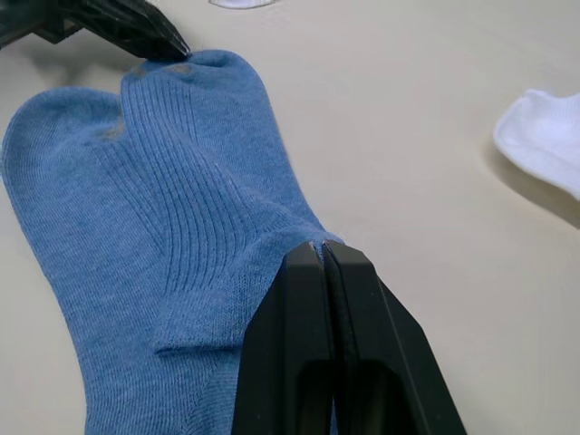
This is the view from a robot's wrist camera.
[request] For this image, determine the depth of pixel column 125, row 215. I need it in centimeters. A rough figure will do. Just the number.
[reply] 15
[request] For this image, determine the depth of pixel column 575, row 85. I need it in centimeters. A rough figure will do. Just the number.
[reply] 22
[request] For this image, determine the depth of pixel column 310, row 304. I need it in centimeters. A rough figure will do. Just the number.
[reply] 7
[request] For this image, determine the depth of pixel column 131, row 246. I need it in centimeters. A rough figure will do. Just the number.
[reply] 14
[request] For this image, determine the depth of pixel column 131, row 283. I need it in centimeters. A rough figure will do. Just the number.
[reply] 13
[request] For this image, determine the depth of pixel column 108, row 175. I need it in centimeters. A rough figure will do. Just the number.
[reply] 16
